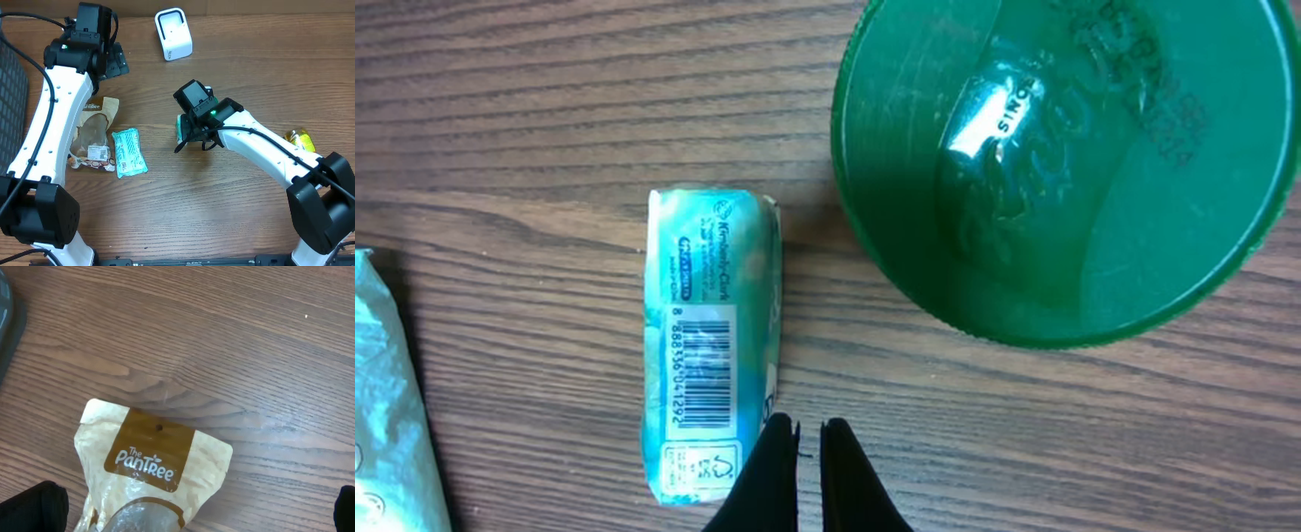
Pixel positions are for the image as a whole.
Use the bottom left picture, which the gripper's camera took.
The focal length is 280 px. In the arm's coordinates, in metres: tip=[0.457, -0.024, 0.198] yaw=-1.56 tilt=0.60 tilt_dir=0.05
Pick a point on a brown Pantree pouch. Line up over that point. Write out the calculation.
Brown Pantree pouch: pixel (149, 472)
Spot straight below the gripper: (201, 461)
Error right in the picture ≈ -0.046 m
Error up in the picture ≈ -0.009 m
Picture right, in the arm's axes = (cos(yaw), sin(yaw)) = (cos(-1.56), sin(-1.56)) = (0.011, -1.000)
Picture up, in the arm's axes = (-sin(yaw), cos(yaw)) = (1.000, 0.011)
Move = error right × picture right + error up × picture up = -0.046 × (0.011, -1.000) + (-0.009) × (1.000, 0.011) = (-0.010, 0.046) m
New position = tip + move = (0.457, -0.024) + (-0.010, 0.046) = (0.447, 0.022) m
Distance to move = √((-0.010)² + 0.046²) = 0.047 m
Lined up to begin with (within 0.02 m)? 0.047 ≥ 0.02, so no
